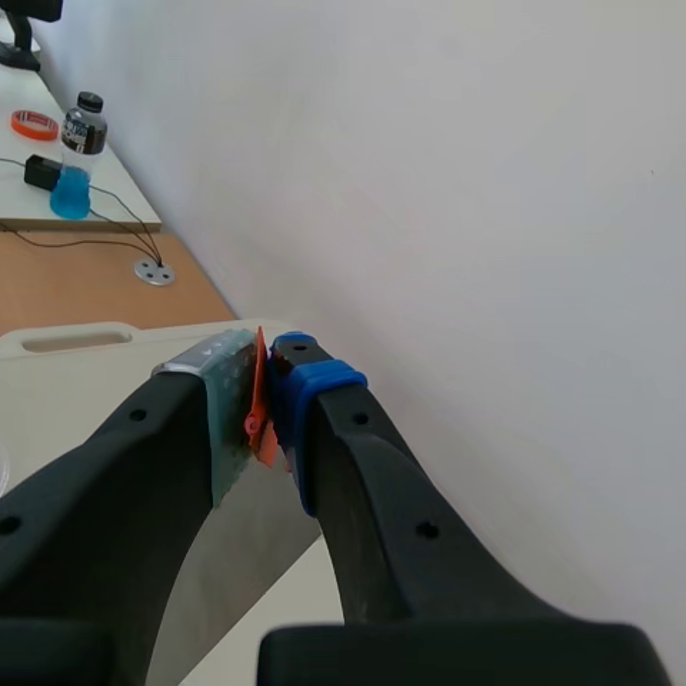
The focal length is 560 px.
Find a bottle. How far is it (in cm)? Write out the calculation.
Location: (85, 129)
Endpoints: (69, 217), (90, 93)
Size in pixels = √((90 - 69)² + (217 - 93)²) = 126 px
Real size ≈ 22.3 cm
Distance from the camera = focal length · real size / size in pixels = 560 · 22.3 / 126 = 99.1 cm
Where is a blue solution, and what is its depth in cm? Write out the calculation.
Location: (72, 192)
Endpoints: (70, 166), (70, 219)
Size in pixels = 219 - 166 = 53 px
Real size ≈ 9.3 cm
Distance from the camera = focal length · real size / size in pixels = 560 · 9.3 / 53 = 98.3 cm
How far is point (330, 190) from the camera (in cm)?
82.1
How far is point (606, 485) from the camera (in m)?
0.587
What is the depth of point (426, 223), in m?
0.710
